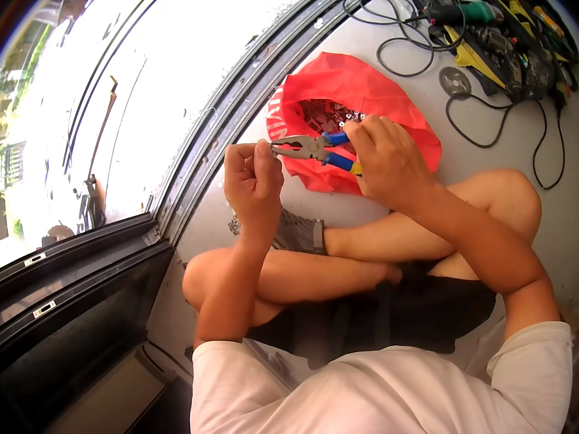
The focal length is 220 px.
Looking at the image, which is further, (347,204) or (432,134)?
(347,204)

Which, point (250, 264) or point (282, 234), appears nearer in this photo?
point (250, 264)

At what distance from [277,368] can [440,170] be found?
2.733ft

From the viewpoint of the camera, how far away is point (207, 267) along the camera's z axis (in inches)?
15.31

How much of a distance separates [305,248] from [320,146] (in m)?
0.27

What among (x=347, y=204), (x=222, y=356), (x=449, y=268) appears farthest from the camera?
(x=347, y=204)

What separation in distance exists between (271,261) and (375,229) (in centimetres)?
21.8

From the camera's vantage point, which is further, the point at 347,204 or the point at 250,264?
the point at 347,204

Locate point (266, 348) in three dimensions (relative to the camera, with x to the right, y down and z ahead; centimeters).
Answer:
(-9.2, 48.2, 71.7)

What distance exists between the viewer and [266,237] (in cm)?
29.3

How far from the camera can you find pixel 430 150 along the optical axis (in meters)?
0.37

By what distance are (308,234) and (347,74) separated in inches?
14.26

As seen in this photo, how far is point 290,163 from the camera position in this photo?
19.13 inches

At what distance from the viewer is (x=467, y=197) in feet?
0.88

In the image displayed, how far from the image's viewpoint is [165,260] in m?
0.72

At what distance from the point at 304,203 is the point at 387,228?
9.17 inches

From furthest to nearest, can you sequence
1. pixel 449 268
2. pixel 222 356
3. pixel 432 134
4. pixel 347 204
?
pixel 347 204
pixel 432 134
pixel 449 268
pixel 222 356

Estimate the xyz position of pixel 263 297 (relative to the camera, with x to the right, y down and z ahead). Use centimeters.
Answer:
(-5.2, 15.6, 40.9)

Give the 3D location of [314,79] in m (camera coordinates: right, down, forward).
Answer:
(0.048, -0.291, 0.405)

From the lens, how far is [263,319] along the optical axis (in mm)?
396

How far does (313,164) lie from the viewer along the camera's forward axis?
430 mm

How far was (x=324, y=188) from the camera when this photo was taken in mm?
502

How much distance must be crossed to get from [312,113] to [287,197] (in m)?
0.23
